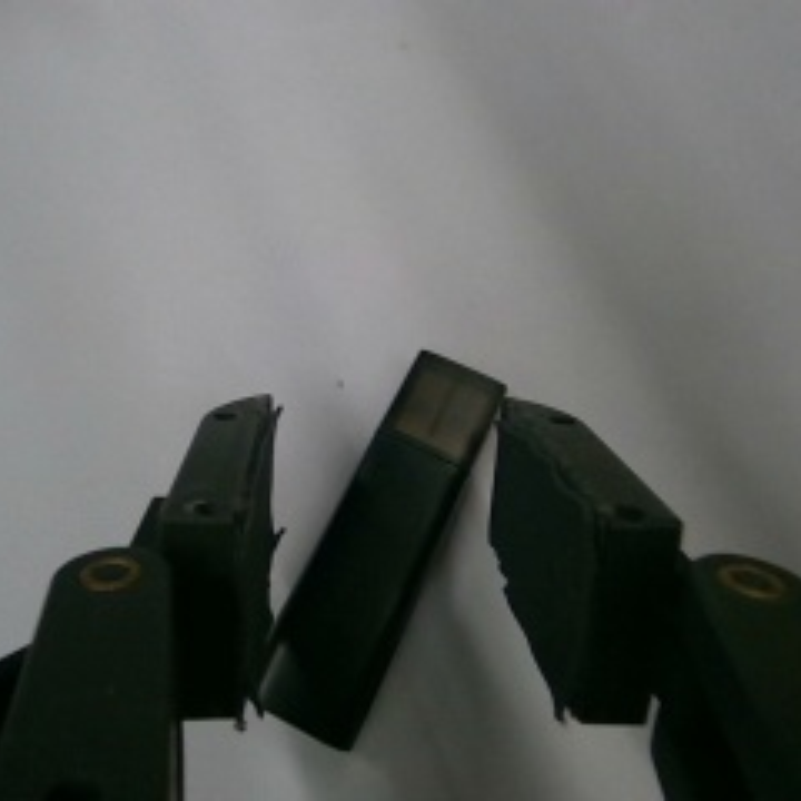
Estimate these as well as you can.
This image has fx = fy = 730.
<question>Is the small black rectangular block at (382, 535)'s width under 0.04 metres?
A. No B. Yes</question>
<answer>B.</answer>
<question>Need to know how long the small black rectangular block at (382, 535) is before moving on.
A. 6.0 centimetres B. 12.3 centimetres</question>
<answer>A.</answer>
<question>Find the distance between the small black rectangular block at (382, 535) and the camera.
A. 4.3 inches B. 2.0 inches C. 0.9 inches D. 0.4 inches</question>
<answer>A.</answer>
